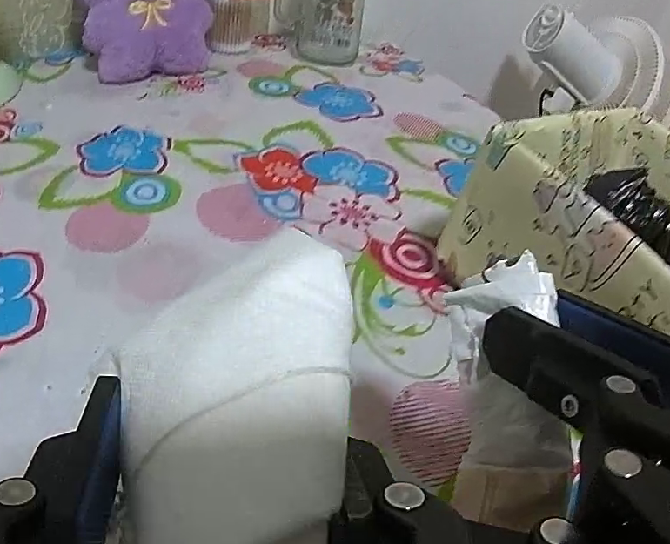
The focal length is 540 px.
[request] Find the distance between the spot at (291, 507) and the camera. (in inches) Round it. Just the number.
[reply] 3
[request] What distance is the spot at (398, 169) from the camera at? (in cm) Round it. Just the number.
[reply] 42
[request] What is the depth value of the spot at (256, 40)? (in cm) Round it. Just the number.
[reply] 64
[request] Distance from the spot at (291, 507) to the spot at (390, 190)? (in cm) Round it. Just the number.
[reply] 33
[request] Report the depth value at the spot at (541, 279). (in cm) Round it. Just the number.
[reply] 15
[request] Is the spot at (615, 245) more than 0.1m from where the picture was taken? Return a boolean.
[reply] true
